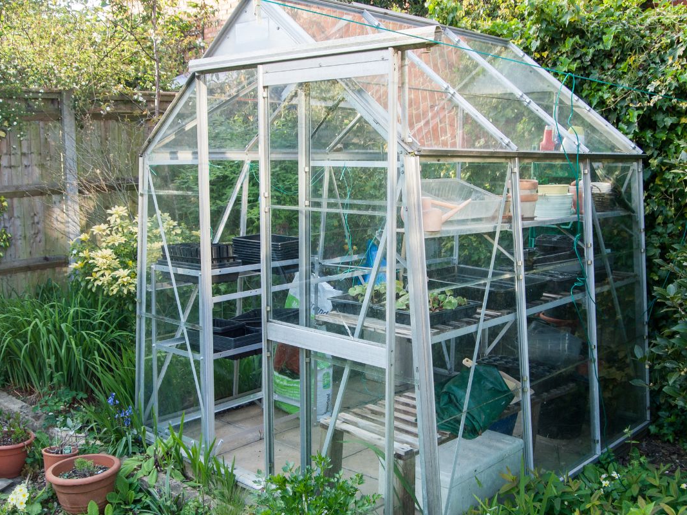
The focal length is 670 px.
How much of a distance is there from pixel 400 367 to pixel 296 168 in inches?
47.7

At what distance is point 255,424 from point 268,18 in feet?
9.16

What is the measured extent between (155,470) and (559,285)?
2593 millimetres

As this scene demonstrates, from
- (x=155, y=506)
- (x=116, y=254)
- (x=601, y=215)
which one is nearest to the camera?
(x=155, y=506)

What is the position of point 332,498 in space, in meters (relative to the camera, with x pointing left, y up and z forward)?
(0.05, -1.02, 2.82)

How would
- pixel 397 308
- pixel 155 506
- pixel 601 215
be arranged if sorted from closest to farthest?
1. pixel 397 308
2. pixel 155 506
3. pixel 601 215

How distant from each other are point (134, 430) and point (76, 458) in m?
0.56

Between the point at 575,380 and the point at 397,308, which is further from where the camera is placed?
the point at 575,380

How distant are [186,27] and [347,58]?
496 centimetres

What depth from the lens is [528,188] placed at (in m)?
3.65

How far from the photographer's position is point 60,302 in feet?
17.8

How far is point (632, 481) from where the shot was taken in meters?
3.40

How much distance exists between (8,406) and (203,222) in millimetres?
2141

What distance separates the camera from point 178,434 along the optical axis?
4.00 metres

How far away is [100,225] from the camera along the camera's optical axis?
5.21 metres

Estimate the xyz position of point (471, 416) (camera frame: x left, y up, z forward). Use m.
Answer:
(-0.65, -0.80, 3.39)

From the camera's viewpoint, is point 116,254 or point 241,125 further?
point 116,254

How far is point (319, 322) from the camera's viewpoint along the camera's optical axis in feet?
11.2

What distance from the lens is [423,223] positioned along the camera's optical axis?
2.98 metres

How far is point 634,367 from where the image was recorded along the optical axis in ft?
15.6

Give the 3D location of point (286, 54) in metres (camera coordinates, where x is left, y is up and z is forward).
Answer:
(0.29, 1.03, 3.37)

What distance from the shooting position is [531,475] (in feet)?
11.7

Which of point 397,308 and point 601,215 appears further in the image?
point 601,215
